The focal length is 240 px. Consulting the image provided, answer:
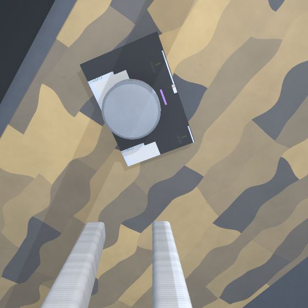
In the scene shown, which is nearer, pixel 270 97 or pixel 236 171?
pixel 270 97

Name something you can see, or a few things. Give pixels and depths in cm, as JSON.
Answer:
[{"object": "can", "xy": [130, 109], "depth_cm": 34.0}, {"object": "book", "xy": [155, 74], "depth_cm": 35.6}]

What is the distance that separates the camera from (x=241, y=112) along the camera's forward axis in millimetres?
393

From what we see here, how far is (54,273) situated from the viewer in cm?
51.5

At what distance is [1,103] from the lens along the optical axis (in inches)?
49.94

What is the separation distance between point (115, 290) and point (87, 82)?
452 millimetres

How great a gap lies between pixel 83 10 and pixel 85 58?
0.062 m

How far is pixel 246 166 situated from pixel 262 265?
0.824 feet

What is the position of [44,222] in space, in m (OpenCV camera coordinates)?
(-0.212, 0.131, 0.464)

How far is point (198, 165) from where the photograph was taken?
0.427 metres

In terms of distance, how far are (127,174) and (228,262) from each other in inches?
11.79

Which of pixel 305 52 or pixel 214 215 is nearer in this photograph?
pixel 305 52

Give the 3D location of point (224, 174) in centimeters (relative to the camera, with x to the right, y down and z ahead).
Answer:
(12.7, 3.7, 43.6)

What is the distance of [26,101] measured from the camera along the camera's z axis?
377 millimetres

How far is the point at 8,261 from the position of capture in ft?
1.638

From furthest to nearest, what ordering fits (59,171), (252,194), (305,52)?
(252,194) → (59,171) → (305,52)

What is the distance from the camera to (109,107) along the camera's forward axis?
0.338 m

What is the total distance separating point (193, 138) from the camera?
1.338ft
